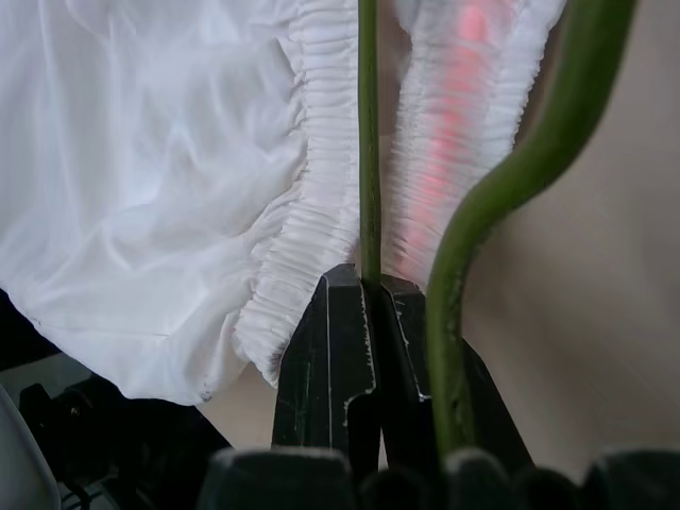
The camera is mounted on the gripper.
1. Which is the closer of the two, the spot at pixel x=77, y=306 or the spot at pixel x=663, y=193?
spot at pixel x=663, y=193
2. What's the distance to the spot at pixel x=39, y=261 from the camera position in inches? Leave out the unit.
7.1
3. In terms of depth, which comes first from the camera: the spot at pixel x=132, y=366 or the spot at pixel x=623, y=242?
spot at pixel x=623, y=242
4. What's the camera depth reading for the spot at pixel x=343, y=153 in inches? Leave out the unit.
4.0
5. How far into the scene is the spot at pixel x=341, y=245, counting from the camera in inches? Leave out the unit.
4.3
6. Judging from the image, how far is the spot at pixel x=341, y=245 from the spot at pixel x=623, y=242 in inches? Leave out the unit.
2.5
